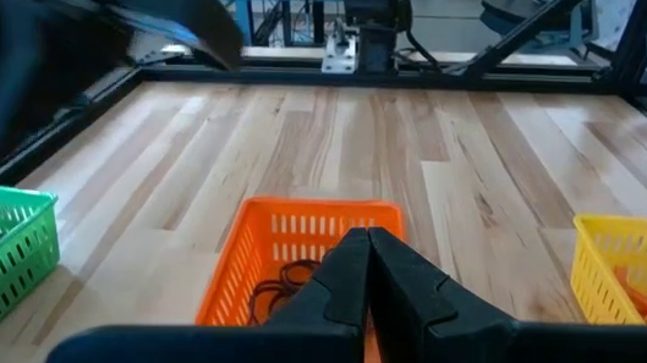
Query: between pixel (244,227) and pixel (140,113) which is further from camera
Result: pixel (140,113)
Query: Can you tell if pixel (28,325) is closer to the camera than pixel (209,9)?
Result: no
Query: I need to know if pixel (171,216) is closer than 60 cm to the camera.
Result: yes
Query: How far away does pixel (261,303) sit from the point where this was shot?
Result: 27.2 cm
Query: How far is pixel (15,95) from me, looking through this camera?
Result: 17.2 cm
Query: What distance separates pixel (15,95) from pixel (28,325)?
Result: 17.6 cm
